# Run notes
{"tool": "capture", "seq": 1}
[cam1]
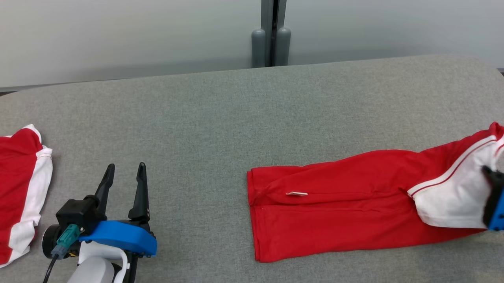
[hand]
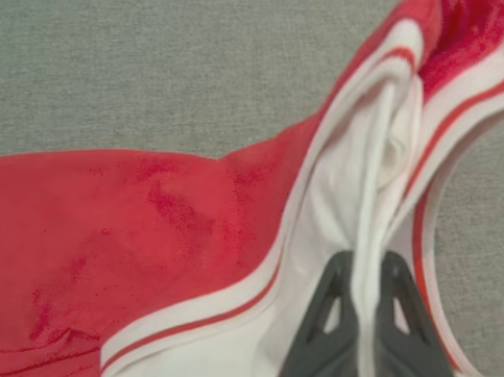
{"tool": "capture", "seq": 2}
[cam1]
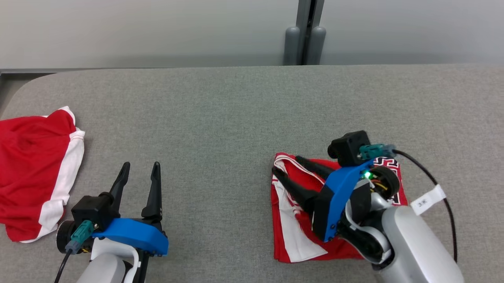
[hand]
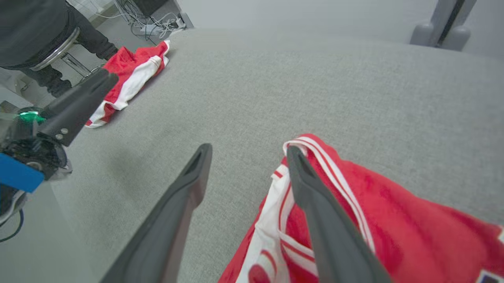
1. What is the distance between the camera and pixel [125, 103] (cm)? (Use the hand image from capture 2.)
Looks like 37.3 cm.
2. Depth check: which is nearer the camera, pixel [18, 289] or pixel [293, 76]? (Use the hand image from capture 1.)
Pixel [18, 289] is nearer.
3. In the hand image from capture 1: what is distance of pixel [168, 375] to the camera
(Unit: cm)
15.3 cm or so.
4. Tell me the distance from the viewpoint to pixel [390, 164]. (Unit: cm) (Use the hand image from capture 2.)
Maybe 17.7 cm.
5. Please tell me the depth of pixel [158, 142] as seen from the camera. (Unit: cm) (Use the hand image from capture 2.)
Pixel [158, 142] sits about 28.8 cm away.
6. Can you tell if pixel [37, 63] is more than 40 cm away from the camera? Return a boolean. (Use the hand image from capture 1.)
False
